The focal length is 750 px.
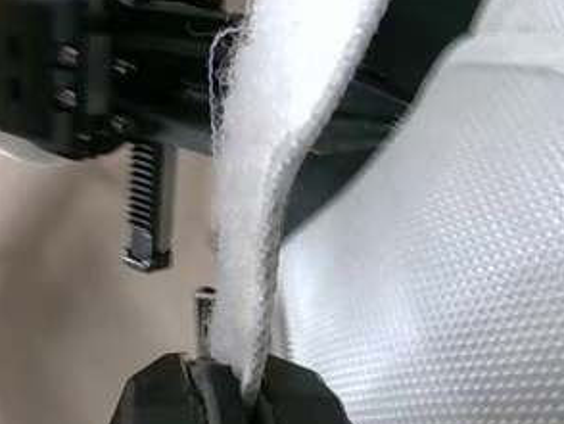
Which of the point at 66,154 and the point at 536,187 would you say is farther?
the point at 66,154

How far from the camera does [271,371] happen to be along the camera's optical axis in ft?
0.26

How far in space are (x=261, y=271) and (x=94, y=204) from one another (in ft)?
0.73

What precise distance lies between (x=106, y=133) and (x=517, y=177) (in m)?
0.10

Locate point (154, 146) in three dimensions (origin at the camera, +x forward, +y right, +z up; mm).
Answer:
(203, -35, 18)

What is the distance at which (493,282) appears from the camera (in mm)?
123

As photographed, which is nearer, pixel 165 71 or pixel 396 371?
pixel 396 371

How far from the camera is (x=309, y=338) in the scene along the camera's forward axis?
15.5 cm

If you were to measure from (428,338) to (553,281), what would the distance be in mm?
23

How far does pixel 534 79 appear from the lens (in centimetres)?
13.5

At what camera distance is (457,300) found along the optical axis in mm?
127

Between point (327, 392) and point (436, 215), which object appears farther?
point (436, 215)

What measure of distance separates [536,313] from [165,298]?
15.0cm

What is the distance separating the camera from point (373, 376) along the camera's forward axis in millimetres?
136

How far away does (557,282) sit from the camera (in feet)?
0.38

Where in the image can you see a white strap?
(313, 66)

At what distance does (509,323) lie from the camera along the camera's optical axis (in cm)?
11.8

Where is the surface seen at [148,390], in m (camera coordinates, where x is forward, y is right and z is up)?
(0.074, -0.013, -0.018)
